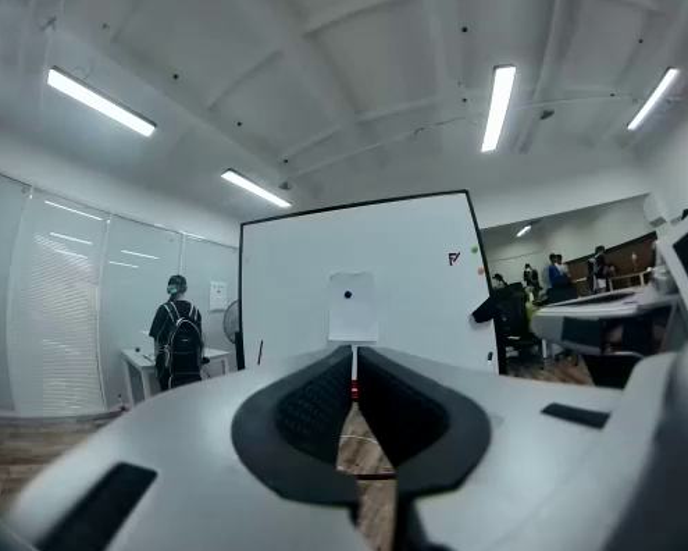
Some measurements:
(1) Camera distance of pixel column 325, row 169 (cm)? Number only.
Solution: 376.3
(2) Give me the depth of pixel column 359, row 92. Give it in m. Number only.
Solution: 2.172
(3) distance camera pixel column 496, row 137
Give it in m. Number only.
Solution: 1.770
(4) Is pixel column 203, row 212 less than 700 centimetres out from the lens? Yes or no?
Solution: Yes.
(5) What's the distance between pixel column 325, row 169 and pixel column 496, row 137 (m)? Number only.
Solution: 2.991
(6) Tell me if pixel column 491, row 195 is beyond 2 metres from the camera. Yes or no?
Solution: Yes.
